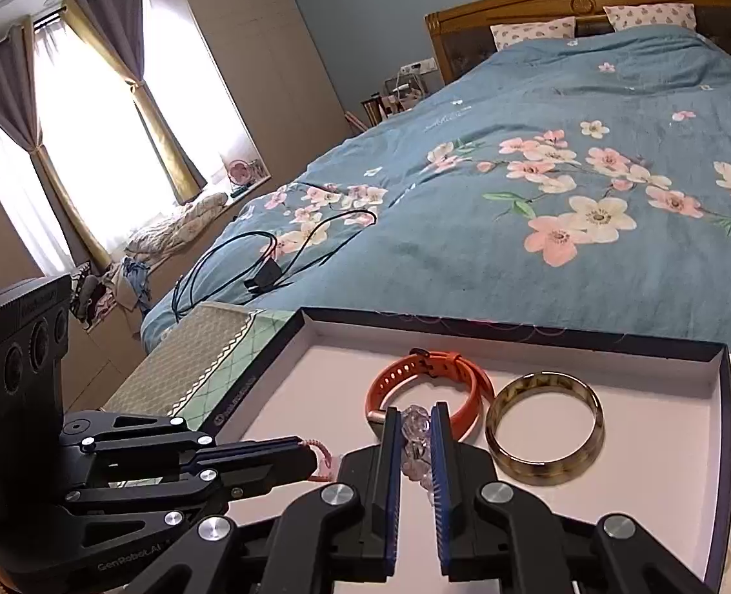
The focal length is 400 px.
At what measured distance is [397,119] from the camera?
1.37 m

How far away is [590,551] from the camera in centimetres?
5.7

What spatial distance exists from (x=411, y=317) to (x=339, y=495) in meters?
0.18

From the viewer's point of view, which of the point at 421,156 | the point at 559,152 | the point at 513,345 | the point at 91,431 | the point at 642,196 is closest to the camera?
the point at 91,431

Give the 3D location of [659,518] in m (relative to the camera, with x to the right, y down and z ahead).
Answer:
(0.126, 0.096, 0.117)

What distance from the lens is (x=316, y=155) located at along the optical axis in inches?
105.64

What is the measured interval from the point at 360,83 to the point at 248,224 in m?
2.04

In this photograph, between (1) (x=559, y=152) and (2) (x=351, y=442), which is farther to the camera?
(1) (x=559, y=152)

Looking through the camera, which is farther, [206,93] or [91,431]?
[206,93]

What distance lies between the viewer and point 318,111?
8.610 ft

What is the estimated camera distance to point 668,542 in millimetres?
107

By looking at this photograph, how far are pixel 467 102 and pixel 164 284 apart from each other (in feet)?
5.73

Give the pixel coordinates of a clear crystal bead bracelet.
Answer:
(417, 443)

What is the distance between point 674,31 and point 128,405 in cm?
202.2

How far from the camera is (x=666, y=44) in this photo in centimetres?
98.2

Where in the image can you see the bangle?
[546,430]

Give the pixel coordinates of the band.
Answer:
(462, 385)

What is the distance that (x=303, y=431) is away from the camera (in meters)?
0.26

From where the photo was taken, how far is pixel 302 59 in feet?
8.05

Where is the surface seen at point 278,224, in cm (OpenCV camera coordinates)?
(-21.7, -18.0, 95.5)
